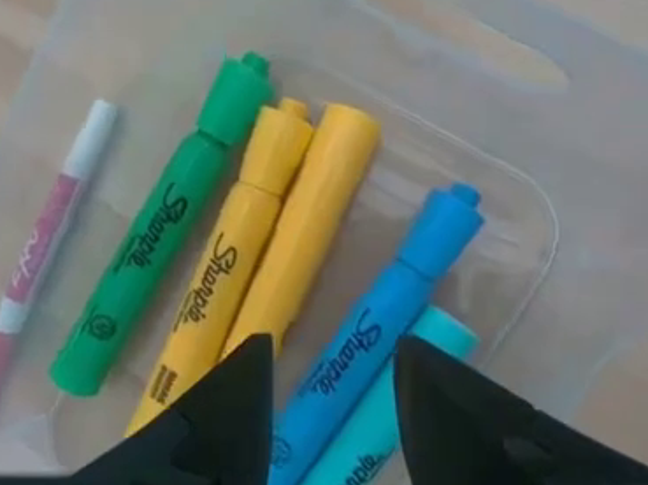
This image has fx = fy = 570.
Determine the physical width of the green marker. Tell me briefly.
Close to 18 millimeters.
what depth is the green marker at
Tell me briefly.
Estimated at 185 millimeters.
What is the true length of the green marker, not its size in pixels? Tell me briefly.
130 millimeters end to end.
